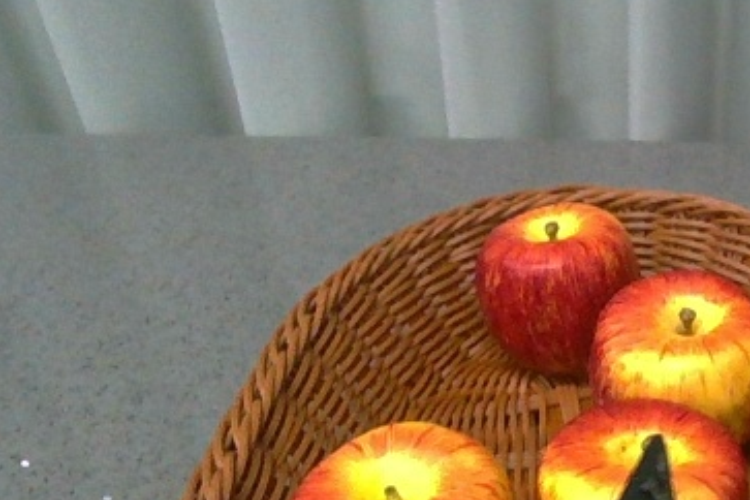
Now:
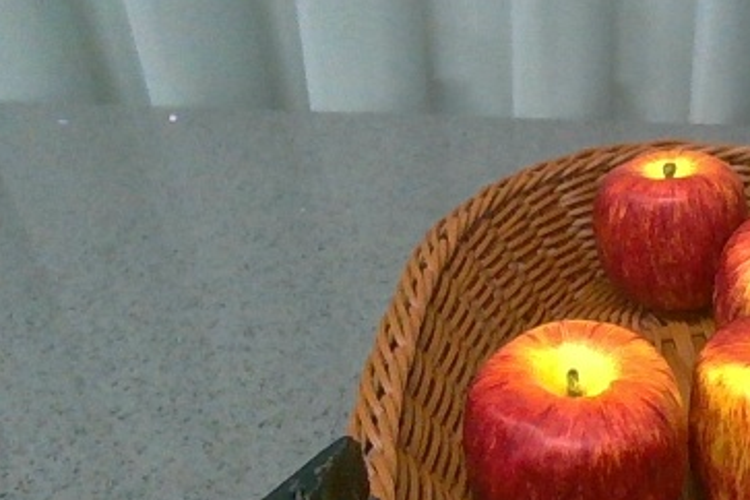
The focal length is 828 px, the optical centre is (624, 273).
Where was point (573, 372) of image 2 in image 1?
[390, 489]
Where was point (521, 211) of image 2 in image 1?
[406, 271]
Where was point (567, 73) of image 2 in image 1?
[500, 92]
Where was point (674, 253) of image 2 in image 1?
[551, 321]
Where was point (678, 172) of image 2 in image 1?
[561, 232]
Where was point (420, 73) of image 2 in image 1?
[354, 93]
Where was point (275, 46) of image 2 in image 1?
[208, 68]
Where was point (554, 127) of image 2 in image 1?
[489, 147]
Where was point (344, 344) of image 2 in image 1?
hidden
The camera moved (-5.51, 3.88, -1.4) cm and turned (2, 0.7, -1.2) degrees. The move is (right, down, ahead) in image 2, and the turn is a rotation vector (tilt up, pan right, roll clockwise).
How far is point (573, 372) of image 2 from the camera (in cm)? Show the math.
Match in image 1: (390, 489)
Lens distortion: small
Without the rotation = (390, 489) rotated by (-2, -0.7, 1.2) degrees = (372, 516)
Parallax in x = 372 − 573 = -201 px
Pixels from centre = 372 − 624 = -252 px
Depth = (focal length × move right − pixels from centre × move ahead) ÷ parallax = (828 × (-5.51) − (-252) × (-1.4)) ÷ (-201) = (-4562.28 − 352.8) ÷ (-201) = -4915.08 ÷ (-201) = 24.5 cm
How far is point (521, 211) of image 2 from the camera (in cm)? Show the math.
Match in image 1: (406, 271)
Lens distortion: small
Without the rotation = (406, 271) rotated by (-2, -0.7, 1.2) degrees = (395, 295)
Parallax in x = 395 − 521 = -126 px
Pixels from centre = 395 − 624 = -229 px
Depth = (focal length × move right − pixels from centre × move ahead) ÷ parallax = (828 × (-5.51) − (-229) × (-1.4)) ÷ (-126) = (-4562.28 − 320.6) ÷ (-126) = -4882.88 ÷ (-126) = 38.8 cm
